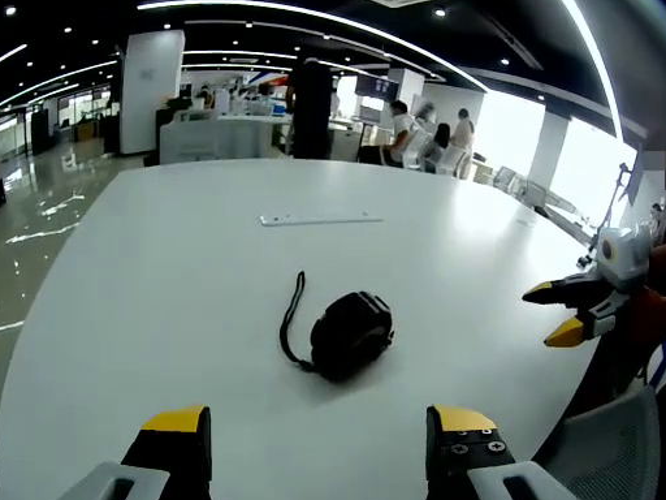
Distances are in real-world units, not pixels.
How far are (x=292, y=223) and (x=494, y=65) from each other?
18.462ft

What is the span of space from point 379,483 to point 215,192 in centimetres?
69.1

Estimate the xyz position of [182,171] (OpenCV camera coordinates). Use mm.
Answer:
(-498, -272, 799)

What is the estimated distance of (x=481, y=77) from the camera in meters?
4.35

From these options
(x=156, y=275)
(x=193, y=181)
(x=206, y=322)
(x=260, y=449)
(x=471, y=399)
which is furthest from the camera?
(x=193, y=181)

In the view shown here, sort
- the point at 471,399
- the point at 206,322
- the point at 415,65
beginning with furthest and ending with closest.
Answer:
the point at 415,65 → the point at 206,322 → the point at 471,399

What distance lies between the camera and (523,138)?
12.893ft

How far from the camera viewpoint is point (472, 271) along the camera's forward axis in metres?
0.50

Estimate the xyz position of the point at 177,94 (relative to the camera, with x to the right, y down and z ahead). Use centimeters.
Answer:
(-272.6, -283.5, 377.5)

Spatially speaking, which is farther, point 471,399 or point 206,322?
point 206,322

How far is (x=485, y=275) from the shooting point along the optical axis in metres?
0.50

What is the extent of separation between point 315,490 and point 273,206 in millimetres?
555

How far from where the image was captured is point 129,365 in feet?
0.75

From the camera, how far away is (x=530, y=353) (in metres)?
0.32

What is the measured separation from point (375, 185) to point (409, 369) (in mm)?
668

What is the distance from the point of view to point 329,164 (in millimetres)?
1012

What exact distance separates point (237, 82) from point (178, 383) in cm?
635.3

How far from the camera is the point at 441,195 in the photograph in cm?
91.1

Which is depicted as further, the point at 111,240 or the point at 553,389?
the point at 111,240

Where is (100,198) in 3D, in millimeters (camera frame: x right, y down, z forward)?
(-673, -169, 584)

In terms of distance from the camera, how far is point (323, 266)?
44.3cm

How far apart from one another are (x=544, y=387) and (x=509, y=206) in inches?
39.13

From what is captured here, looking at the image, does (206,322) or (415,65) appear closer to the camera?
(206,322)
